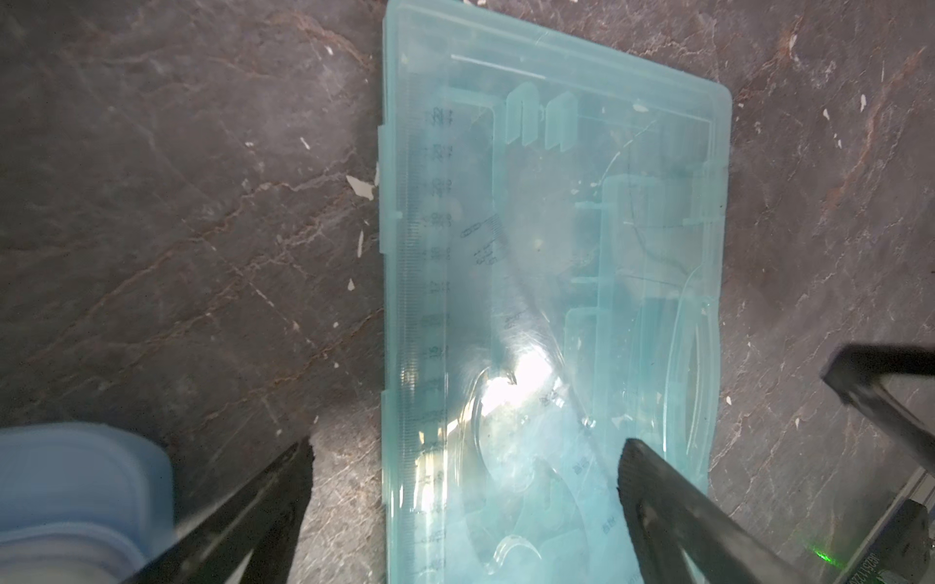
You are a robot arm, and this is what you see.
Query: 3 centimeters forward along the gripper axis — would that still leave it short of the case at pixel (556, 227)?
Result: yes
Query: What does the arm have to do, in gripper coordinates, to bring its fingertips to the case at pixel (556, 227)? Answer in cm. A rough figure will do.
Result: right: 4 centimeters, up: 5 centimeters, forward: 6 centimeters
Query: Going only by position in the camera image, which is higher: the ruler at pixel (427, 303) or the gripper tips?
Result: the ruler at pixel (427, 303)
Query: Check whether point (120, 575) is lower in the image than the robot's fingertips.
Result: yes
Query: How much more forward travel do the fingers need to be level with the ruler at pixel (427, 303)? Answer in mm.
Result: around 37 millimeters
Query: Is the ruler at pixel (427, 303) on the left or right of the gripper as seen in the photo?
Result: left
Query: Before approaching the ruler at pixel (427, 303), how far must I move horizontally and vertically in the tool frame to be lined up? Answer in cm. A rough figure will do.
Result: left: 1 centimeter; up: 3 centimeters
